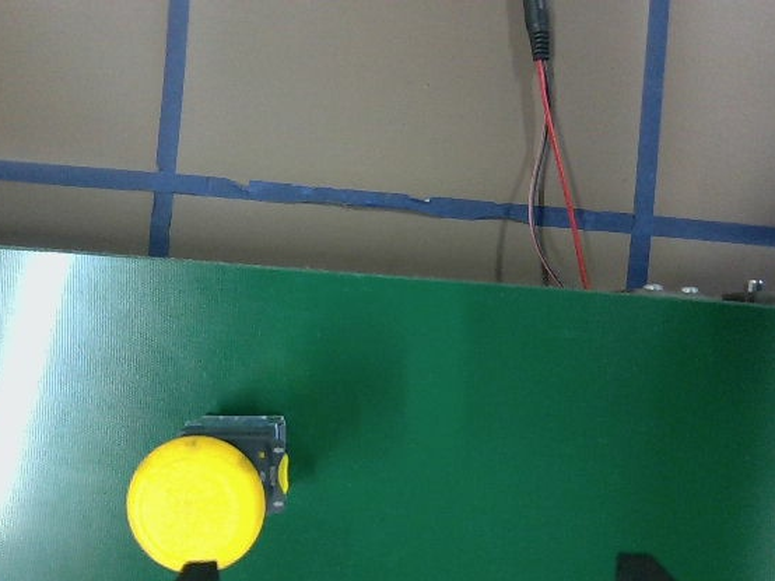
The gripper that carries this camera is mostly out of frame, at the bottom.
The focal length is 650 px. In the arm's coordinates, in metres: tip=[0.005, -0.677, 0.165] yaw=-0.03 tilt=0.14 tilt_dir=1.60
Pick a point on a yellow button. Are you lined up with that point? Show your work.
Yellow button: pixel (196, 500)
Where the gripper would land: (400, 498)
Offset right in the image ≈ -0.060 m
Offset up in the image ≈ 0.013 m
Image right, in the arm's axes = (cos(yaw), sin(yaw)) = (cos(-0.03), sin(-0.03)) = (1.000, -0.030)
Image up, in the arm's axes = (-sin(yaw), cos(yaw)) = (0.030, 1.000)
Move = offset right × image right + offset up × image up = -0.060 × (1.000, -0.030) + 0.013 × (0.030, 1.000) = (-0.060, 0.015) m
Goal = tip + move = (0.005, -0.677) + (-0.060, 0.015) = (-0.055, -0.662) m
Length of the move = √((-0.060)² + 0.015²) = 0.062 m
Lined up (within 0.02 m)? 0.062 ≥ 0.02, so no
